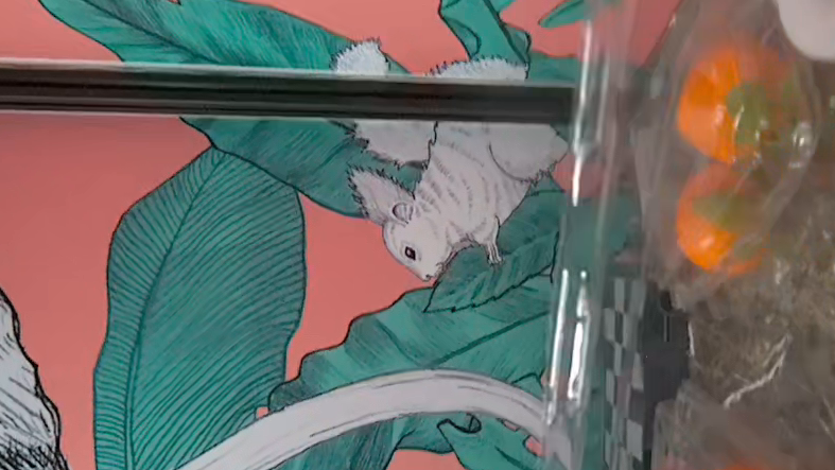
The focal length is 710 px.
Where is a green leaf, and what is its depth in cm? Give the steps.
Position in the image: (209, 244)
Edges: (183, 464), (221, 152)
Size in pixels = √((221 − 183)² + (464 − 152)²) = 314 px
Real size ≈ 29.6 cm
Distance = focal length × real size ÷ size in pixels = 710 × 29.6 ÷ 314 = 66.9 cm
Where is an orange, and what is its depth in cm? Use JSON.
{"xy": [705, 226], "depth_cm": 40.0}
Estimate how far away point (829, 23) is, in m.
0.191
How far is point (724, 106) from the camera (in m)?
0.375
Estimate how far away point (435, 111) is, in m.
0.764
